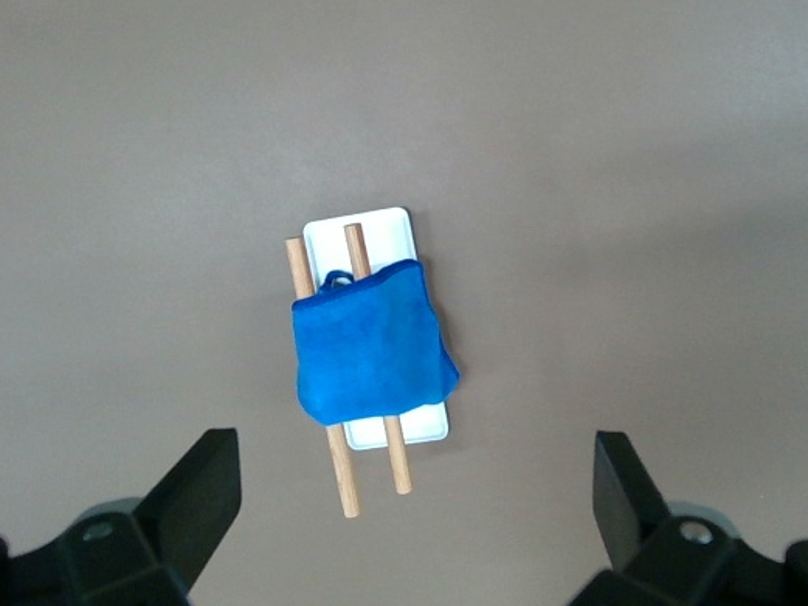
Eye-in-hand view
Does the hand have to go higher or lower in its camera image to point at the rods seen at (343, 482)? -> Down.
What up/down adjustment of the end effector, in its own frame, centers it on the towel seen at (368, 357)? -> Down 59 mm.
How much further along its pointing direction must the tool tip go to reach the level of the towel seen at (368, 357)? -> 316 mm.
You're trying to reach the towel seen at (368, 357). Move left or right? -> Left.
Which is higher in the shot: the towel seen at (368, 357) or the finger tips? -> The towel seen at (368, 357).
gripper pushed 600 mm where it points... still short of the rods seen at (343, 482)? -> No.
